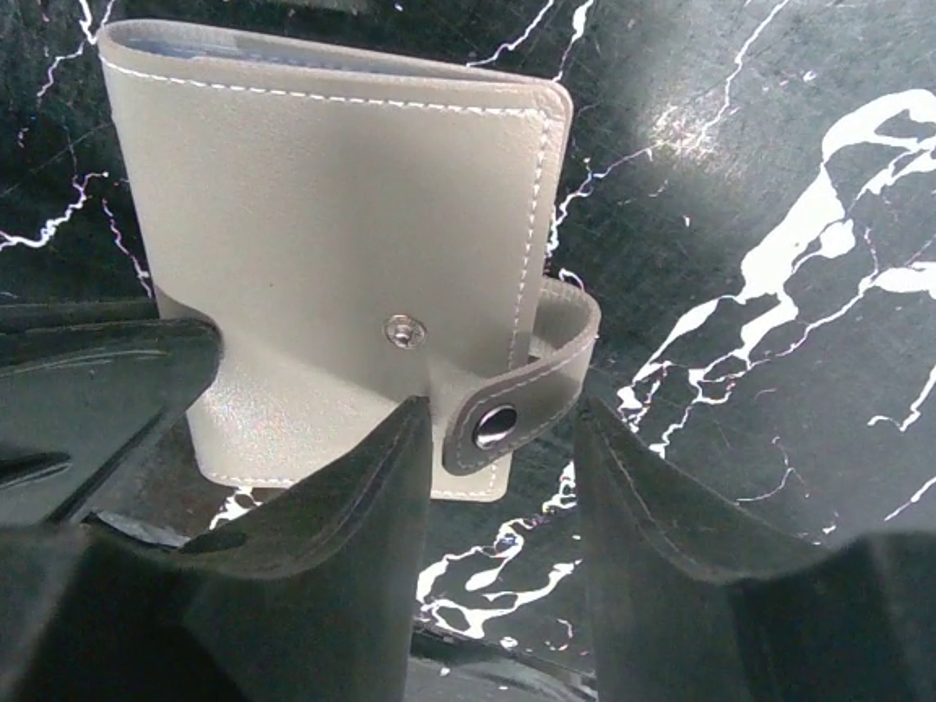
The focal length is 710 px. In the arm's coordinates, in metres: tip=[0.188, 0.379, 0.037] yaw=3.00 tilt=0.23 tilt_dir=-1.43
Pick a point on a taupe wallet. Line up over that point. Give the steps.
Taupe wallet: at (343, 169)
Going straight down, the gripper lands at: (501, 409)
Offset right in the picture: about -0.026 m
Offset up in the picture: about 0.054 m
Picture right, in the arm's axes = (cos(yaw), sin(yaw)) = (cos(3.00), sin(3.00)) = (-0.990, 0.141)
Picture up, in the arm's axes = (-sin(yaw), cos(yaw)) = (-0.141, -0.990)
Move = offset right * picture right + offset up * picture up = -0.026 * (-0.990, 0.141) + 0.054 * (-0.141, -0.990) = (0.018, -0.057) m
Goal = tip + move = (0.188, 0.379) + (0.018, -0.057) = (0.206, 0.322) m
Distance to move = sqrt(0.018^2 + (-0.057)^2) = 0.060 m
Lined up before moving (within 0.02 m)? 0.060 >= 0.02, so no
